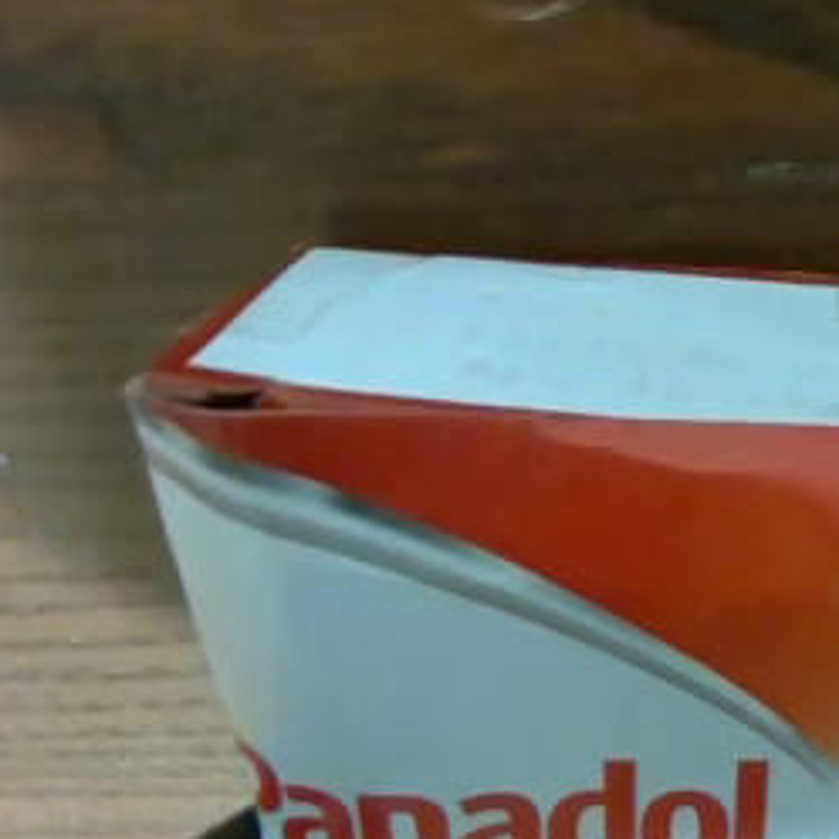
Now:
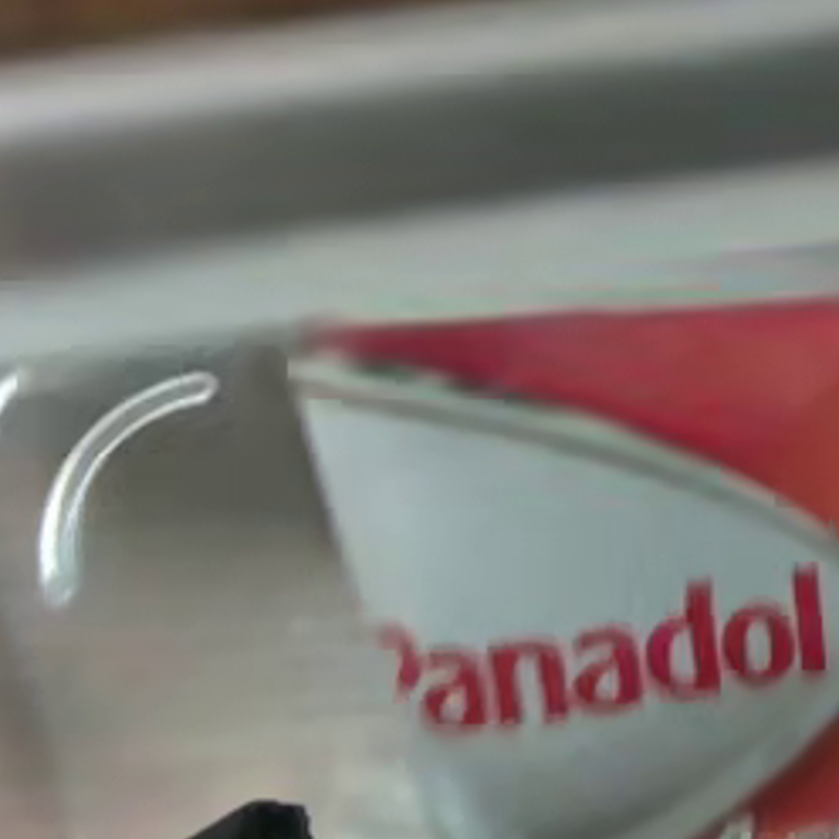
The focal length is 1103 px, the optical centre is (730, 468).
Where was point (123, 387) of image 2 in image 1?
out of view
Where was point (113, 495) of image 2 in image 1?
out of view
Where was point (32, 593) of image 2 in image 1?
out of view
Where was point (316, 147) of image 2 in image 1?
out of view
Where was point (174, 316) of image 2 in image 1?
out of view
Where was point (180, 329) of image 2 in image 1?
out of view
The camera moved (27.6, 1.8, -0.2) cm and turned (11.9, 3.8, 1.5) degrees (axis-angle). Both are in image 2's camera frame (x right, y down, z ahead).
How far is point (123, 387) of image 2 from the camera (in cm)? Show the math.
Match in image 1: out of view, so can't triangulate
Estimated depth ≈ 11.8 cm
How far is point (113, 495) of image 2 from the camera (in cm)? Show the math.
Match in image 1: out of view, so can't triangulate
Estimated depth ≈ 12.0 cm
